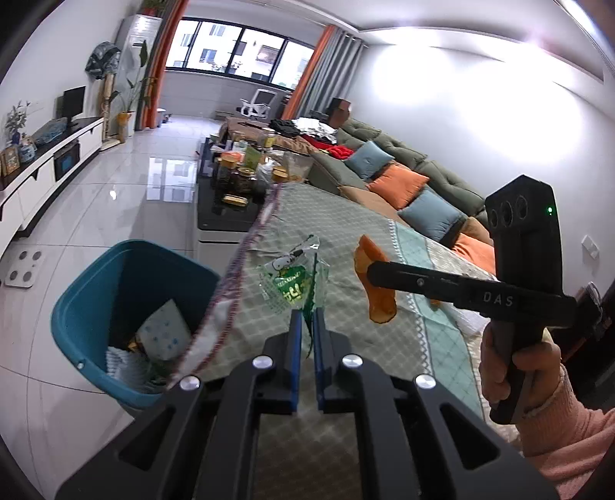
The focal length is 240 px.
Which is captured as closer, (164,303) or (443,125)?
(164,303)

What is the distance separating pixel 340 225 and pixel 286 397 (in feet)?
0.98

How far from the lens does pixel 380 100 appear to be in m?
2.49

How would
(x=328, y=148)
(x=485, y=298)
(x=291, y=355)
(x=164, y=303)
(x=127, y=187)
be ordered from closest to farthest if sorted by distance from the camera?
(x=291, y=355), (x=485, y=298), (x=164, y=303), (x=127, y=187), (x=328, y=148)

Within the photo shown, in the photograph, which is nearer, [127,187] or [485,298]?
[485,298]

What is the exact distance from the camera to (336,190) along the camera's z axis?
1.81 m

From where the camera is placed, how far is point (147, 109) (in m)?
2.09

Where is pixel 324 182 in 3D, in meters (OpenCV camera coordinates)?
(0.135, -0.638, 1.954)

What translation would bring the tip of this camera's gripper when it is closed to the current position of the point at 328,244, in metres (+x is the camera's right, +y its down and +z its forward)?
(0.025, -0.051, 0.164)

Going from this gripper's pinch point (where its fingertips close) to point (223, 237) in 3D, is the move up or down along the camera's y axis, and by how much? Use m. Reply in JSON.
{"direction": "up", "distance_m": 0.099}

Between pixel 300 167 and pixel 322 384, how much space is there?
1100 mm

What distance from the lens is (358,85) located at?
2.80 metres

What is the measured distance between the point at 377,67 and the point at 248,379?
3.75 meters

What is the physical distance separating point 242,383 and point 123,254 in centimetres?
29.8

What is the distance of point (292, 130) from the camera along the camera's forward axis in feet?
7.84

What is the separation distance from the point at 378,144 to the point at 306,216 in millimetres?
2297

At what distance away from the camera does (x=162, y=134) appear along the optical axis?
90.17 inches

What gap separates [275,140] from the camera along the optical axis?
2030 millimetres

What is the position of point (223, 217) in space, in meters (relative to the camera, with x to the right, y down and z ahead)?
(-0.304, -0.143, 0.803)

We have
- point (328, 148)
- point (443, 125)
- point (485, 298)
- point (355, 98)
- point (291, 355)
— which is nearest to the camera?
point (291, 355)

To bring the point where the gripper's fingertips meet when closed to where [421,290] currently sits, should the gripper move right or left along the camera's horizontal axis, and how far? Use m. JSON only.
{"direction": "right", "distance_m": 0.084}

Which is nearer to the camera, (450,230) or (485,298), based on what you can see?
(485,298)

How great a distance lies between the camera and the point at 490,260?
1.14 m

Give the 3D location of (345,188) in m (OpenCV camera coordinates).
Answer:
(0.280, -0.513, 1.710)

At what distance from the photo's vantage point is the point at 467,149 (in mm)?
1611

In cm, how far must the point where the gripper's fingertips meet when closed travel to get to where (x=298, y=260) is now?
3.8

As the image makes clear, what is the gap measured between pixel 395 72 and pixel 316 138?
147.4cm
